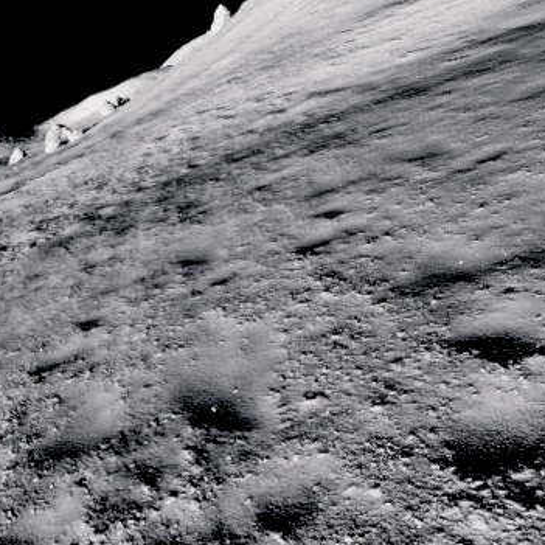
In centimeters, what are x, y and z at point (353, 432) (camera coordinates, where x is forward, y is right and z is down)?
(372, 57, 116)

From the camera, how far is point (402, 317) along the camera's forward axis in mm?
4714

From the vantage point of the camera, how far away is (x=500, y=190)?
245 inches

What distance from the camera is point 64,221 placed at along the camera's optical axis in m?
17.3

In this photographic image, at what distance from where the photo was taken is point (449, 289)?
482cm

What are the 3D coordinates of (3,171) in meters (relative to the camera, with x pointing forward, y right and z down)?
(75.43, -43.05, -16.22)

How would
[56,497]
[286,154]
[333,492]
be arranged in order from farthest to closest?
[286,154] > [56,497] > [333,492]

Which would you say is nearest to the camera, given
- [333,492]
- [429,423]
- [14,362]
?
[333,492]

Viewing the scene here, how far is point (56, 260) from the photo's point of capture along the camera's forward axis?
1242 centimetres

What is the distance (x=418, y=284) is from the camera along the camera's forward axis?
509cm

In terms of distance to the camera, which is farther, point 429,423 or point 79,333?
point 79,333

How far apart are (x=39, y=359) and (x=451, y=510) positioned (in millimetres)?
6127

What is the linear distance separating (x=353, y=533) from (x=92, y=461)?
2636 mm

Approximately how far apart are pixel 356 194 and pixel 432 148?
1668mm

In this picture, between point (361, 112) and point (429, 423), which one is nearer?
point (429, 423)

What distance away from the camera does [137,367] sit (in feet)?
19.0

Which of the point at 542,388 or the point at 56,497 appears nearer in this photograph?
the point at 542,388

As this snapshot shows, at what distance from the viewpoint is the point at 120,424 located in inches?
193

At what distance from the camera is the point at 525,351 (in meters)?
3.80

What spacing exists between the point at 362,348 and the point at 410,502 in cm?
161

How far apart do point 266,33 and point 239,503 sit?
169 feet

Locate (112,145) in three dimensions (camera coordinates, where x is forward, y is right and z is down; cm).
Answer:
(3375, -1130, -898)

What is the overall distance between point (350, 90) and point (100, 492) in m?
15.2
